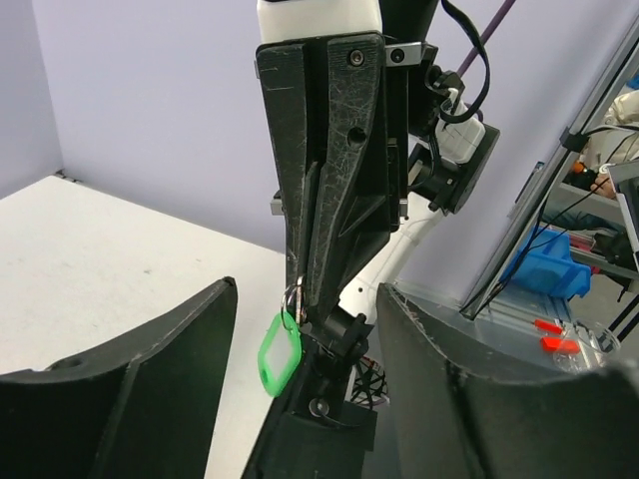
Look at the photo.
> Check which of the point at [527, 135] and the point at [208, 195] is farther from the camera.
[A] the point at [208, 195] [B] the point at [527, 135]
A
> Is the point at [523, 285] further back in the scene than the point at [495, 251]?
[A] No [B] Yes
B
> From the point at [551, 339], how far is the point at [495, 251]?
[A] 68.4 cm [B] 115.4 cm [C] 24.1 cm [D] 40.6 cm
C
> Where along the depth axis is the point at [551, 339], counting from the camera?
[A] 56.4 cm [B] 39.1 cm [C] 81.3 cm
C
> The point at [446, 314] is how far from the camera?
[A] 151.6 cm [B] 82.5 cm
B
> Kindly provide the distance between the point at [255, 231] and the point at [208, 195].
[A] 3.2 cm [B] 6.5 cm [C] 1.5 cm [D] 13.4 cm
D
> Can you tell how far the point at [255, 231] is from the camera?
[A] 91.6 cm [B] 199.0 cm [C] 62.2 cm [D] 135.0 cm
A
